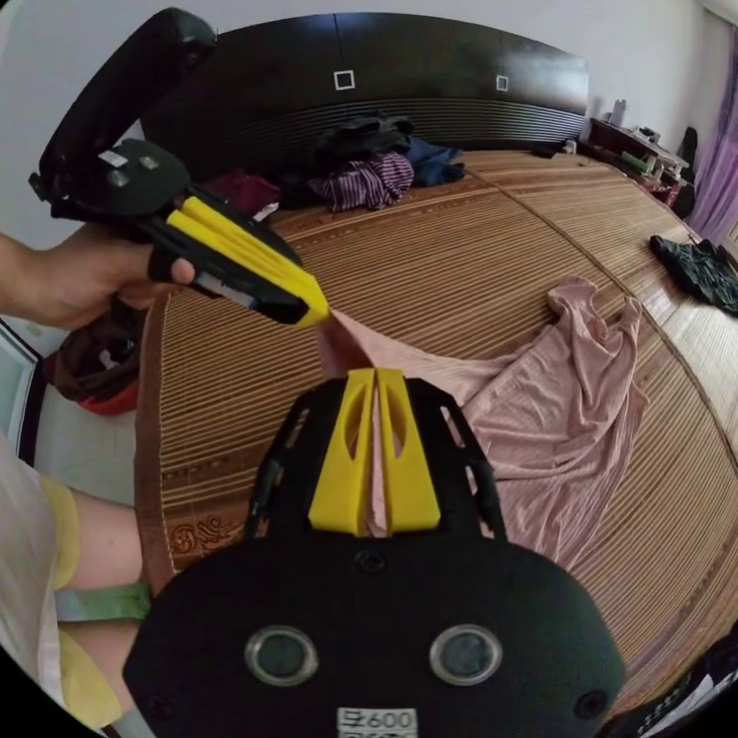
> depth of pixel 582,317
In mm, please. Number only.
369
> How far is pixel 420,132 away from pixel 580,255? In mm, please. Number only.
690
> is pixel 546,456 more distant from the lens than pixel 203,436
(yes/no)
no
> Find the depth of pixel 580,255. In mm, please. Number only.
441
